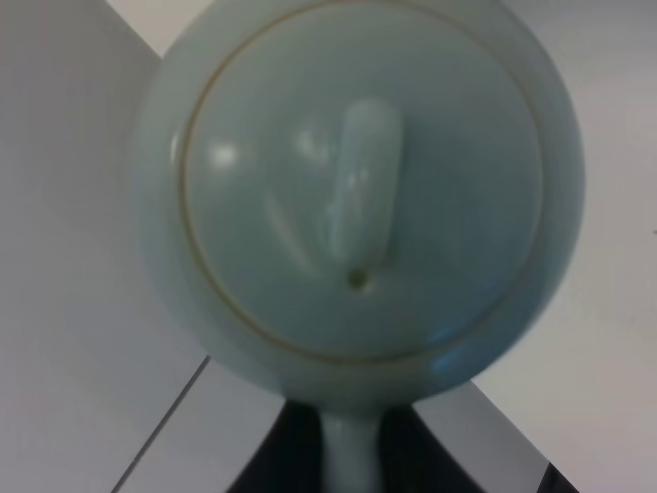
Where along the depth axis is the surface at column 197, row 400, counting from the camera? 20 in
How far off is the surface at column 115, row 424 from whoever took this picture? 19 in
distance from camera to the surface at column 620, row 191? 8 in
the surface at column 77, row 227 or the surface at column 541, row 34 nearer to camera the surface at column 541, row 34
